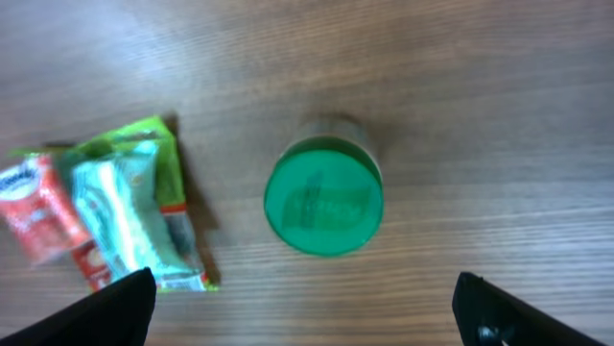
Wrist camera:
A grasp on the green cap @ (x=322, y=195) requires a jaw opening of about 6.1 cm.
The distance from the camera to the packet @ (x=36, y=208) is 23.1 cm.
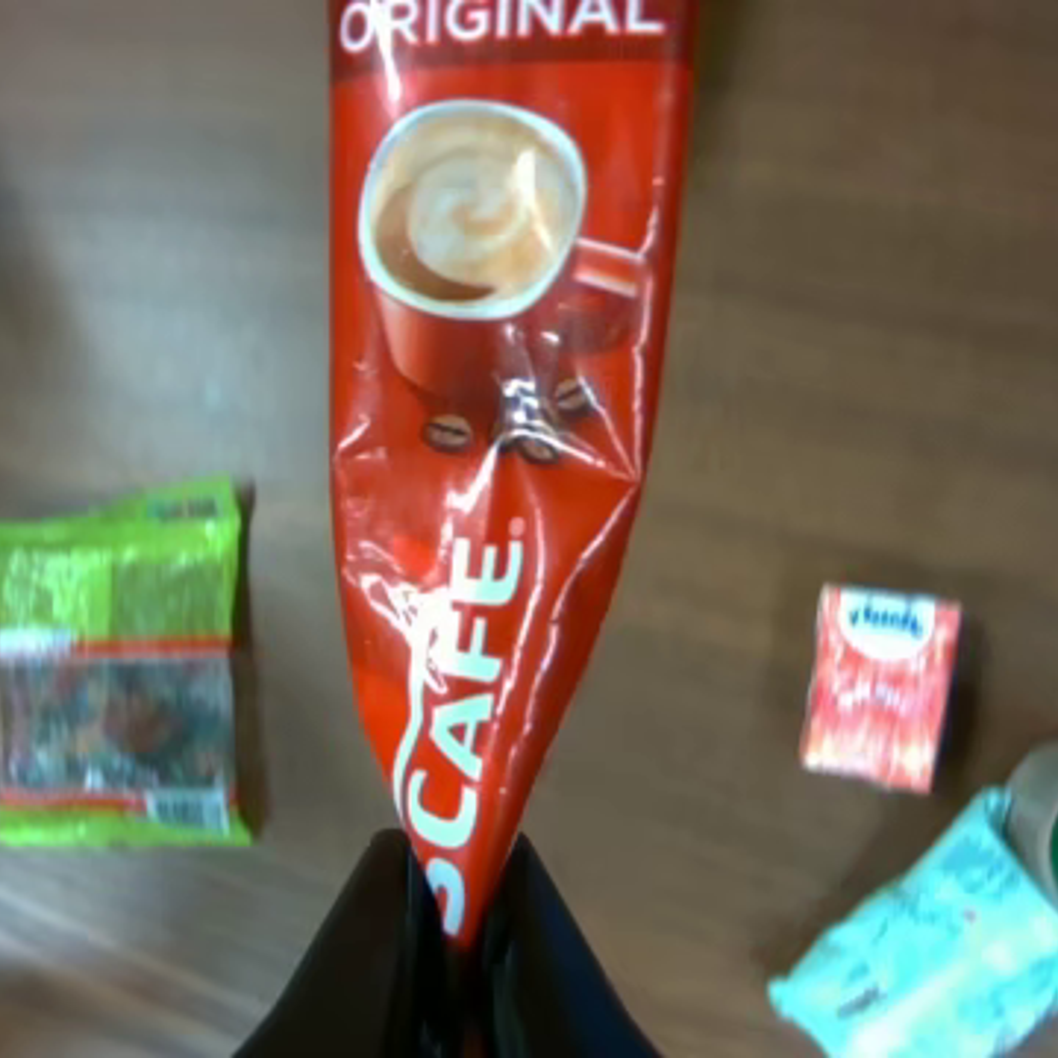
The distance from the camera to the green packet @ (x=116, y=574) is 48.8 cm.
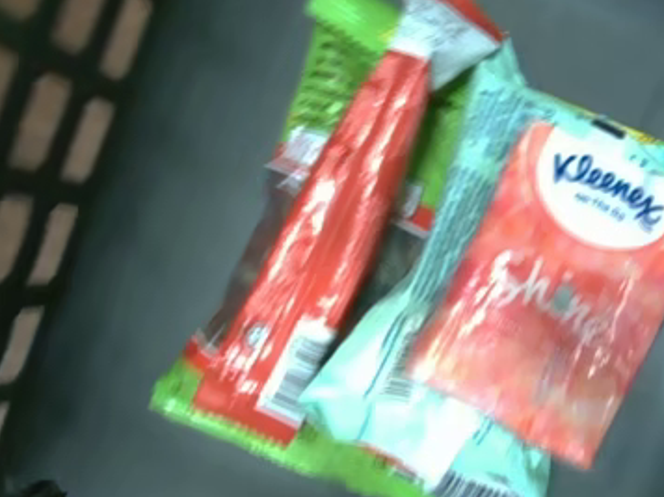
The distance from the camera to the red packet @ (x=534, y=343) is 14.6 cm.
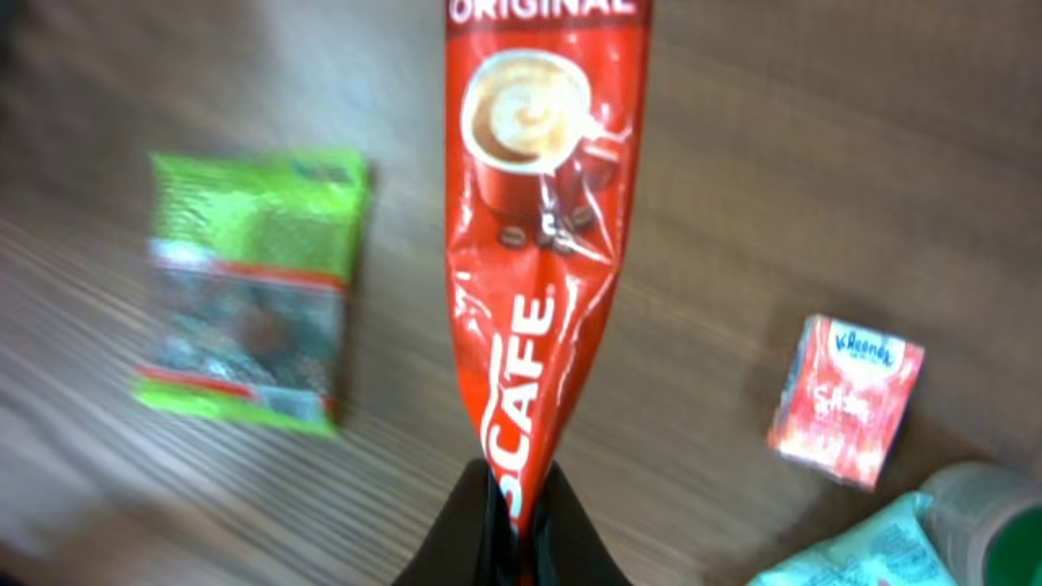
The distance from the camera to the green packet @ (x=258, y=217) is 35.0 cm.
